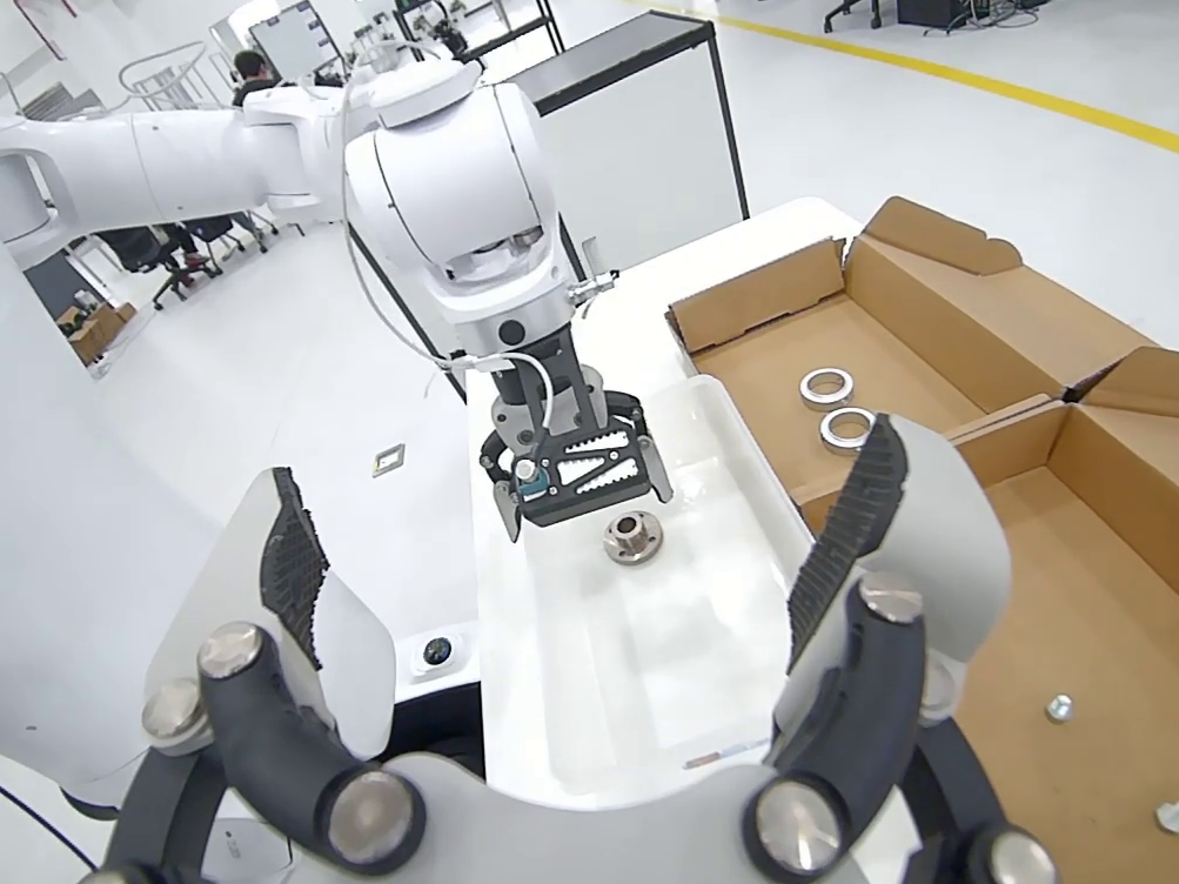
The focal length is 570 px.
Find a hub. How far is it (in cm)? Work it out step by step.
Location: (632, 541)
Edges: (603, 544), (662, 532)
Span in pixels = √((662 - 603)² + (544 - 532)²) = 60 px
Actual span ≈ 5.6 cm
Distance = focal length · actual span / span in pixels = 570 · 5.6 / 60 = 53.2 cm
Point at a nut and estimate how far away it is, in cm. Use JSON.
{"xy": [1058, 710], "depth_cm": 32.0}
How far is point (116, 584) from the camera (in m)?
0.378
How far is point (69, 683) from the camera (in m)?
0.355
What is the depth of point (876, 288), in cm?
61.0
